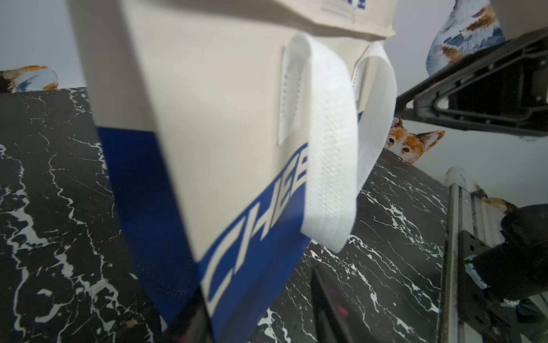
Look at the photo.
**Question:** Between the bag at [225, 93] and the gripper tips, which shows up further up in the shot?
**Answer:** the bag at [225, 93]

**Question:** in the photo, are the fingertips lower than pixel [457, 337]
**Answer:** no

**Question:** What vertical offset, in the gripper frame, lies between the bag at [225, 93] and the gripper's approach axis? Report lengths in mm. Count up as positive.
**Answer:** 81

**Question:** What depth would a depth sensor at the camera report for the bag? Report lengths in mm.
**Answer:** 50

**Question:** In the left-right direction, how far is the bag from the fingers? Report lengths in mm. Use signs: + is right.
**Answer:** -11

